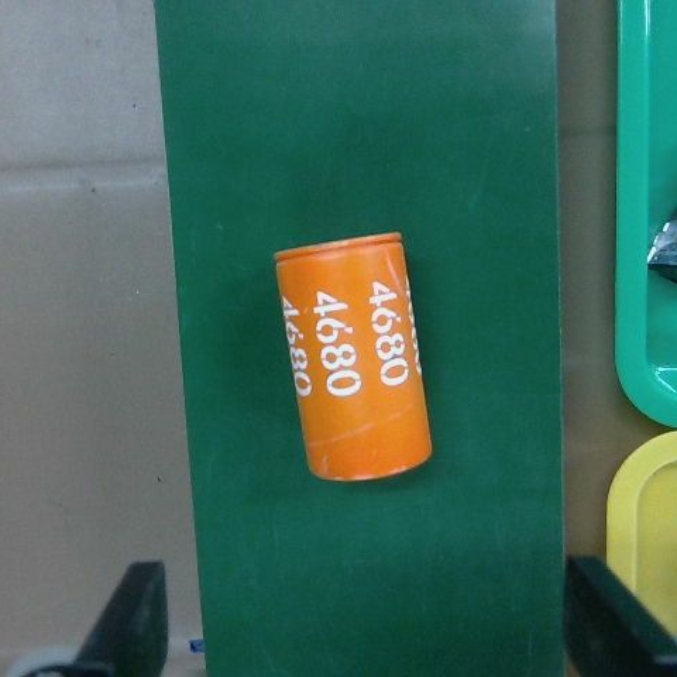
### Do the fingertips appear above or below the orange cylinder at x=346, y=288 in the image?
below

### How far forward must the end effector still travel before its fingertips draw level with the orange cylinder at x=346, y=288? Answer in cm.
6 cm

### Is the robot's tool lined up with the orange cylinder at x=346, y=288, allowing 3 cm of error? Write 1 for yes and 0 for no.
0

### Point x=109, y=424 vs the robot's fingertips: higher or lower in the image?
higher

